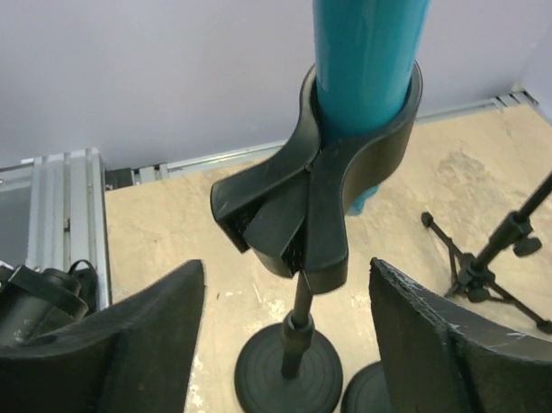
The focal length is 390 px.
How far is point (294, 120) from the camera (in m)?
0.631
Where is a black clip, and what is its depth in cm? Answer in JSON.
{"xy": [280, 202], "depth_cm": 14.7}
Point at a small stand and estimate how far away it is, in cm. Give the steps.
Pixel: (288, 372)
Endpoints: (235, 380), (329, 342)
Size in pixels = √((329 - 235)² + (380 - 342)²) = 101 px
Real size ≈ 10.3 cm
Depth = focal length × real size / size in pixels = 390 × 10.3 / 101 = 39.8 cm
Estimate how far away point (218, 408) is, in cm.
38.2
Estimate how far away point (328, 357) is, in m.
0.403
